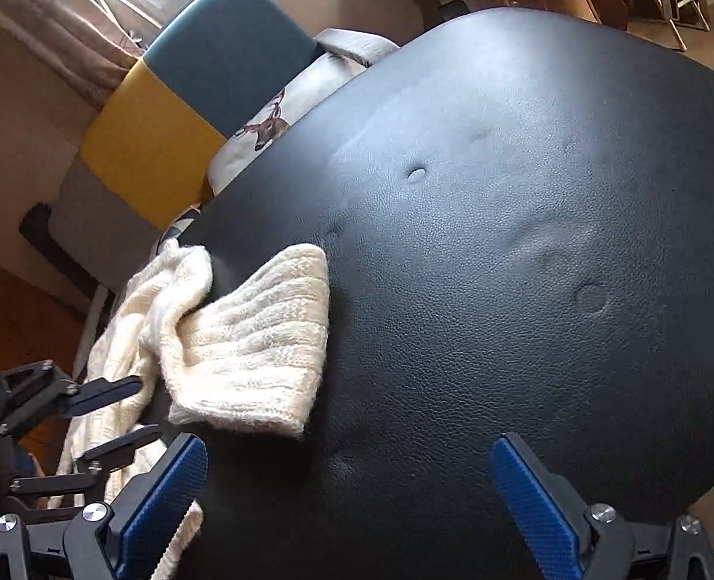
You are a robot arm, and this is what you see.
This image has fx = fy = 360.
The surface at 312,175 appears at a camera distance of 14.2 inches.
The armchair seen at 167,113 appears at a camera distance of 34.6 inches.
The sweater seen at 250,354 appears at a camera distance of 9.0 inches.
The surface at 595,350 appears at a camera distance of 4.8 inches.
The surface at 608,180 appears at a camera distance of 6.1 inches.
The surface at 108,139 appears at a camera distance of 34.8 inches.
